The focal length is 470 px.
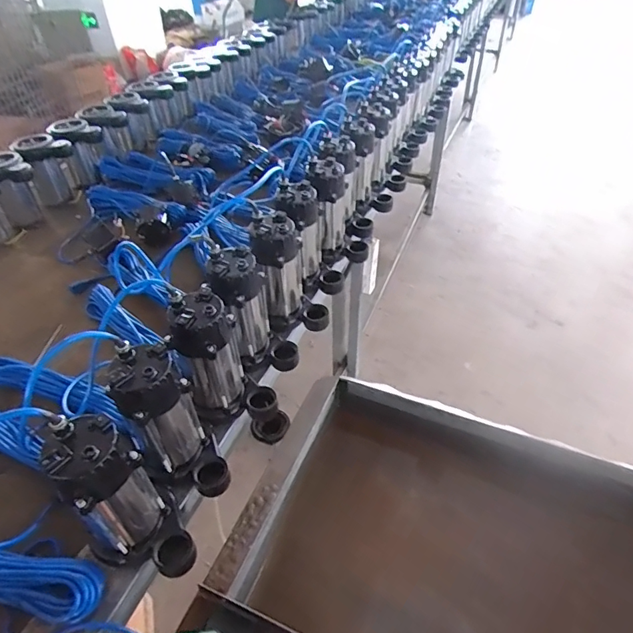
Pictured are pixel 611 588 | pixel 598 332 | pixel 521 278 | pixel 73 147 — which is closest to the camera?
pixel 611 588

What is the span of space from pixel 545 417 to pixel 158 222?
63.23 inches

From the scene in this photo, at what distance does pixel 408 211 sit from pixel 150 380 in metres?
2.464

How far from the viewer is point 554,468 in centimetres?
86.9

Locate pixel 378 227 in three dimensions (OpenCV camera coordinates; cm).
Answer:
(36.9, -52.7, 277.7)

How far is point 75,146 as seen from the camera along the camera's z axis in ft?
4.787

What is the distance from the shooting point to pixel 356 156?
119.9cm

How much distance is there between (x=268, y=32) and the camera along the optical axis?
2506 mm

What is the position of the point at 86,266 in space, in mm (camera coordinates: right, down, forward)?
(-624, -136, 1269)

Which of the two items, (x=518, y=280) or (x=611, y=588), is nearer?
(x=611, y=588)

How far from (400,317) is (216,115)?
115.0 centimetres

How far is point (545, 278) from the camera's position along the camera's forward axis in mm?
2513

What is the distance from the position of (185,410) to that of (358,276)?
2.981 ft

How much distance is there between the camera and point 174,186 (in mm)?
1356

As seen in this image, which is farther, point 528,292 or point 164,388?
point 528,292

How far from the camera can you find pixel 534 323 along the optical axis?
7.336ft

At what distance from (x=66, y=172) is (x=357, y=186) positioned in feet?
3.024

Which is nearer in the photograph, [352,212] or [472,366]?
[352,212]

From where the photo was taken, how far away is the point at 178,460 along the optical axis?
76.8cm

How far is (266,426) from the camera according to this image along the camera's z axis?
1712mm

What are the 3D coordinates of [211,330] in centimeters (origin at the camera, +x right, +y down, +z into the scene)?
(-16.1, 2.2, 71.9)

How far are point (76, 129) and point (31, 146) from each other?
0.573 feet

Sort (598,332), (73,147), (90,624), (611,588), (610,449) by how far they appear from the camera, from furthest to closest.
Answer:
(598,332) > (610,449) > (73,147) > (611,588) > (90,624)
